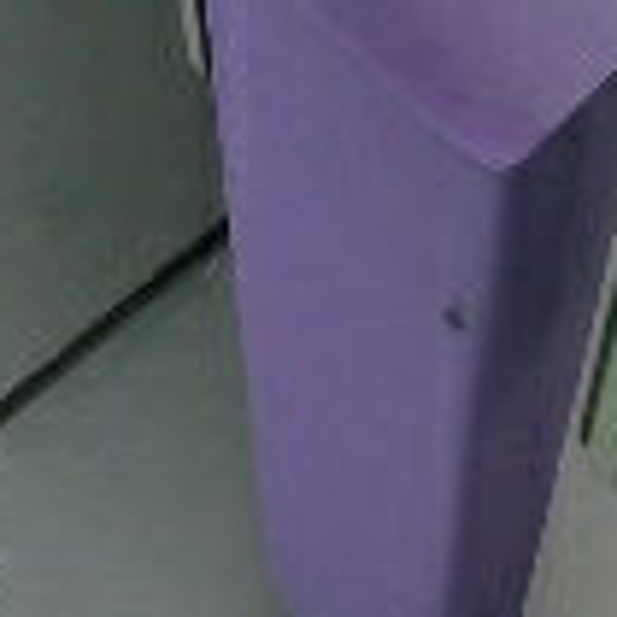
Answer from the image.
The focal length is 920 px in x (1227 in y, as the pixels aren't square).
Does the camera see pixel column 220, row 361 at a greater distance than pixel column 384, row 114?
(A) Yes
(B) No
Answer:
A
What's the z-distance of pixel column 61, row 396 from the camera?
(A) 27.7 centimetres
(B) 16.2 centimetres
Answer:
A
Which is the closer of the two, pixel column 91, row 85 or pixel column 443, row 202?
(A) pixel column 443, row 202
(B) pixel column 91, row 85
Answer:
A
